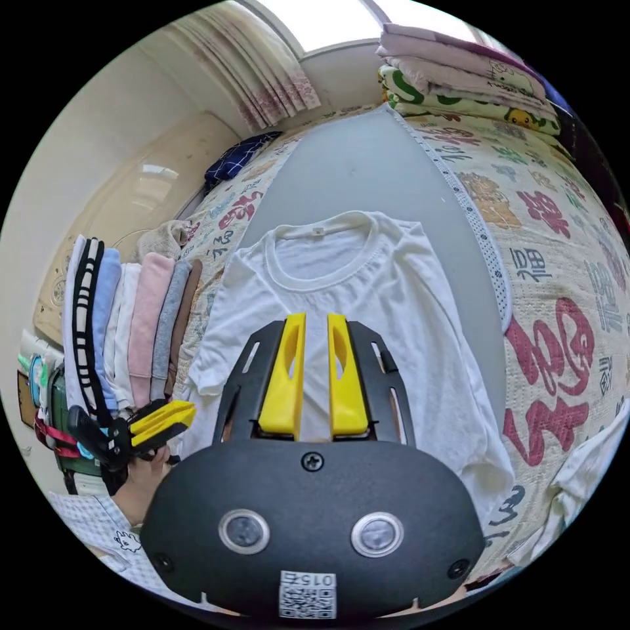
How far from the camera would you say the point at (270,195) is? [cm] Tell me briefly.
The point at (270,195) appears at a camera distance of 53.2 cm.
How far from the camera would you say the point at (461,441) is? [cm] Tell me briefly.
The point at (461,441) appears at a camera distance of 14.4 cm.
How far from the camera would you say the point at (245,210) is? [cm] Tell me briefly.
The point at (245,210) appears at a camera distance of 59.1 cm.
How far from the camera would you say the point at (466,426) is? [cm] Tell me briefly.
The point at (466,426) appears at a camera distance of 14.9 cm.
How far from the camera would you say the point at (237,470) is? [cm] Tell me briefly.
The point at (237,470) appears at a camera distance of 4.0 cm.
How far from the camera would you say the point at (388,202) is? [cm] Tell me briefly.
The point at (388,202) appears at a camera distance of 31.4 cm.
